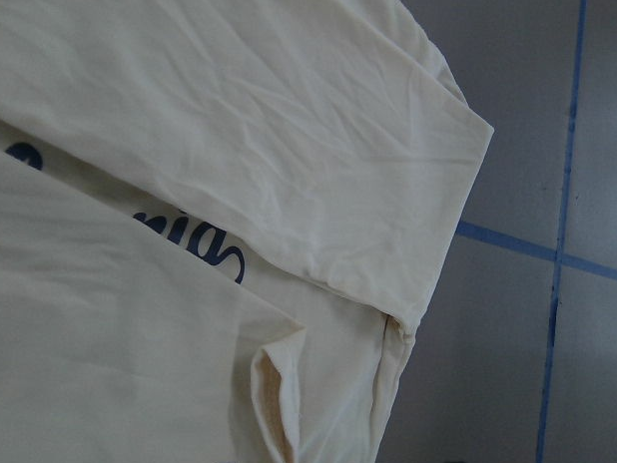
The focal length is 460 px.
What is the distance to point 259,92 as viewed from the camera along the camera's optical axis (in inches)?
8.61

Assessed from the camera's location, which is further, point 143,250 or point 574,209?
point 574,209

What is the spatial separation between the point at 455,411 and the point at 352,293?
0.431 feet

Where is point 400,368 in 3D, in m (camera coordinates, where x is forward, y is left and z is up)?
(0.268, -0.053, -0.079)

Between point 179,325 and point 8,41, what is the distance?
0.121 m

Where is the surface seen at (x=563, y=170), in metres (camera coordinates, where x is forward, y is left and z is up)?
(0.400, -0.219, 0.053)

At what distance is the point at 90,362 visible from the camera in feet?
0.566

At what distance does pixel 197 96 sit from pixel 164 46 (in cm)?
2.3

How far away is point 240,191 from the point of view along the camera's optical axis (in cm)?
20.8

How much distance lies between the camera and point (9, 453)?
156mm

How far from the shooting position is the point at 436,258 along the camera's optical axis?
0.929 ft

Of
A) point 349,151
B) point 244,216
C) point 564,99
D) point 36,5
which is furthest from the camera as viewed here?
point 564,99

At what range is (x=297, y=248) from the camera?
8.92 inches

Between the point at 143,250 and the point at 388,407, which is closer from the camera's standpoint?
the point at 143,250

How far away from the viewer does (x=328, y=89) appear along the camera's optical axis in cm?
24.4

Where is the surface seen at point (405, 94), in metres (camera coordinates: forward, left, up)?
(0.274, -0.057, 0.081)

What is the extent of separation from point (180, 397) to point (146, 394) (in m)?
0.015

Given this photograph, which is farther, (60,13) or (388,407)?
(388,407)

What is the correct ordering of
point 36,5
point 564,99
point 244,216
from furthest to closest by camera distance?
point 564,99 → point 244,216 → point 36,5

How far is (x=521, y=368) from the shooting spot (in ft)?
1.175

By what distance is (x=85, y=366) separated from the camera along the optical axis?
0.562ft

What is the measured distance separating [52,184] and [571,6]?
1.462ft

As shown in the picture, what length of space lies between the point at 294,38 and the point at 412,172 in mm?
104
